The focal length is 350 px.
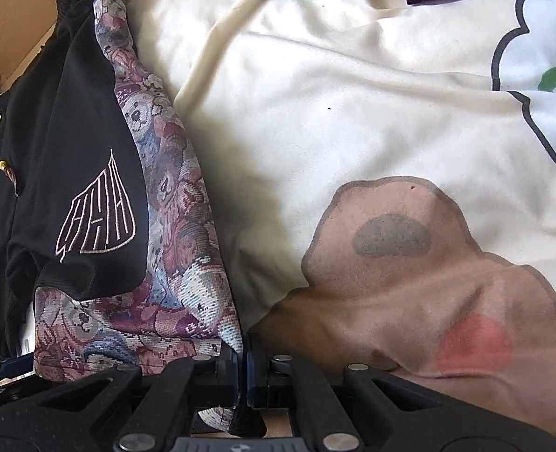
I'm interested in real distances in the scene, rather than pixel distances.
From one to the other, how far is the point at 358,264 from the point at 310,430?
10.3 cm

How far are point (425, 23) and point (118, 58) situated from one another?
20.1 centimetres

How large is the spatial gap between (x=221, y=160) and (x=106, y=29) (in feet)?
0.515

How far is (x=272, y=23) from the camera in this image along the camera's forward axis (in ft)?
0.652

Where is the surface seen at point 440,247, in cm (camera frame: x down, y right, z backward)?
(0.8, 7.1, -13.9)

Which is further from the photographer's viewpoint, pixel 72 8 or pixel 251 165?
pixel 72 8

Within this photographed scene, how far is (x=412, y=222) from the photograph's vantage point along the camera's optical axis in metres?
0.145

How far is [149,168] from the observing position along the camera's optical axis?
6.97 inches

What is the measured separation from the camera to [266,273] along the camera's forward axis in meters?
0.177

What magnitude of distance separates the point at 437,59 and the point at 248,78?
4.48 inches

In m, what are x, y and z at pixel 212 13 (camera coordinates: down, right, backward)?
(-0.165, -0.045, -0.226)

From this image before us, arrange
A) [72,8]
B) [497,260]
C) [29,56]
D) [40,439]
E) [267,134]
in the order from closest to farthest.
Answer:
[40,439]
[497,260]
[267,134]
[72,8]
[29,56]

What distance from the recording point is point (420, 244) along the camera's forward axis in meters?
0.143

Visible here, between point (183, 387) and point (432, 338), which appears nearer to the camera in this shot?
point (183, 387)

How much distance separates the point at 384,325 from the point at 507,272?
6.0 cm

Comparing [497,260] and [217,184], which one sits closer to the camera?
[497,260]

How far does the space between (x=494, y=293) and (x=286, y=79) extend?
6.06 inches

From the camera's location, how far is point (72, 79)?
229mm

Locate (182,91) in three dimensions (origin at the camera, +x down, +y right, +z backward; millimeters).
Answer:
(-97, -65, -227)

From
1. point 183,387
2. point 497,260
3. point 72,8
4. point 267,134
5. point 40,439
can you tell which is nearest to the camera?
point 40,439

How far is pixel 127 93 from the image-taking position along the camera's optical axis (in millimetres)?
196

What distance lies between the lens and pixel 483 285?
0.127 meters

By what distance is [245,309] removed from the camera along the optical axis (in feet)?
0.596
